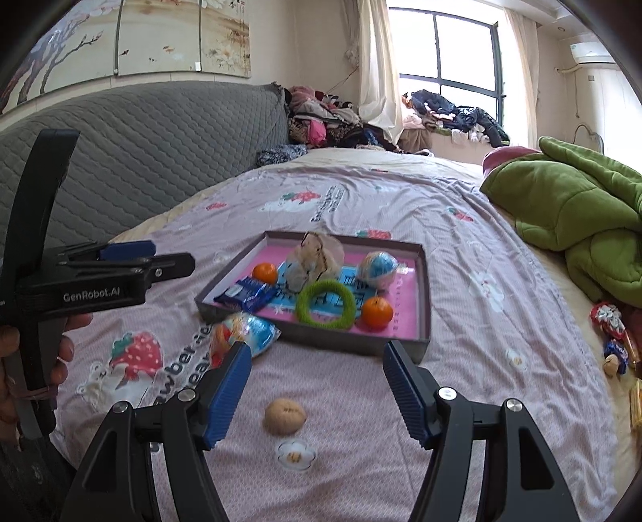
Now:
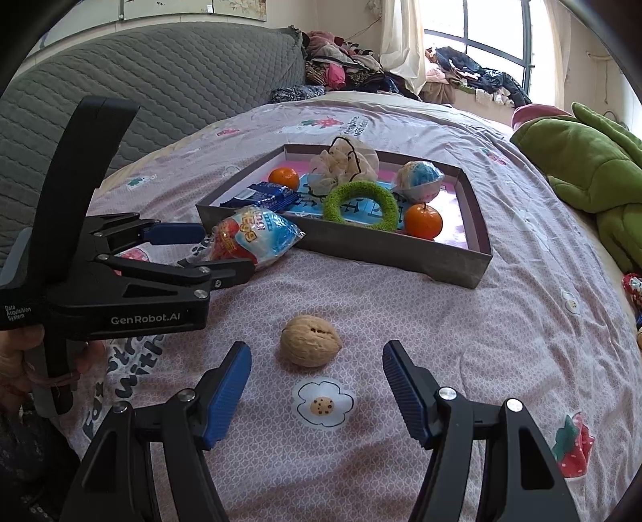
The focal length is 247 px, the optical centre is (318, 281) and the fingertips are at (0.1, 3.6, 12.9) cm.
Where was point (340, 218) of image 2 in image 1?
[308, 316]
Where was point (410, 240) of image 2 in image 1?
[362, 336]
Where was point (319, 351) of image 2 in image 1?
[290, 423]
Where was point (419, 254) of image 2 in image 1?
[371, 343]
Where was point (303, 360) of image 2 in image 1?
[280, 429]
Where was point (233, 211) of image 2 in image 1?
[225, 313]
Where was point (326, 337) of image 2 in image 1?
[294, 414]
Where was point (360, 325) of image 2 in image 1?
[321, 402]
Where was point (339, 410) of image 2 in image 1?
[306, 460]
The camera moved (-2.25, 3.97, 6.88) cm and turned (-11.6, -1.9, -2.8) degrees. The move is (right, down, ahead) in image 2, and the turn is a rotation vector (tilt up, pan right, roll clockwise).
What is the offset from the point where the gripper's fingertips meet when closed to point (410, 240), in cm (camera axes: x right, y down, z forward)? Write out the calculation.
Match in image 1: (362, 336)
Lens distortion: too large to triangulate
Depth: about 18.3 cm
Right of the camera: about 7.2 cm
Down from the camera: about -3.2 cm
Offset = (right, down, depth) - fingertips = (7.2, -3.2, 18.3) - (0.1, 3.6, 12.9) = (7.1, -6.8, 5.4) cm
Between the fingers? no
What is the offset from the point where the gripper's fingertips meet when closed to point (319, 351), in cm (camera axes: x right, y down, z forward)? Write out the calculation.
Match in image 1: (290, 423)
Lens distortion: too large to triangulate
Depth: about 13.1 cm
Right of the camera = (x - centre x) * depth / focal length = (319 - 318) * 13.1 / 247 = 0.1 cm
Down from the camera = (y - centre y) * depth / focal length = (351 - 281) * 13.1 / 247 = 3.7 cm
Offset = (right, down, depth) - fingertips = (0.1, 3.7, 13.1) - (0.1, 3.6, 12.9) = (0.0, 0.1, 0.2) cm
Between the fingers? yes
